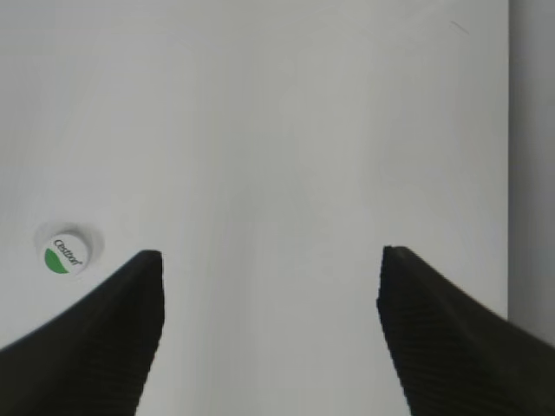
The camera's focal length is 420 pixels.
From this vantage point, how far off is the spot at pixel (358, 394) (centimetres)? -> Approximately 34.3 centimetres
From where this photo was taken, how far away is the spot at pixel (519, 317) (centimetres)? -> Approximately 38.6 centimetres
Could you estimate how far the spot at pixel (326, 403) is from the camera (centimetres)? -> Approximately 33.6 centimetres
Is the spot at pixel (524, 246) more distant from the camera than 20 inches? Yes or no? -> No
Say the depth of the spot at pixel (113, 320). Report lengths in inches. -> Approximately 3.4 inches
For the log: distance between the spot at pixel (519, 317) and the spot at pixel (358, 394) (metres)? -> Approximately 0.166 metres
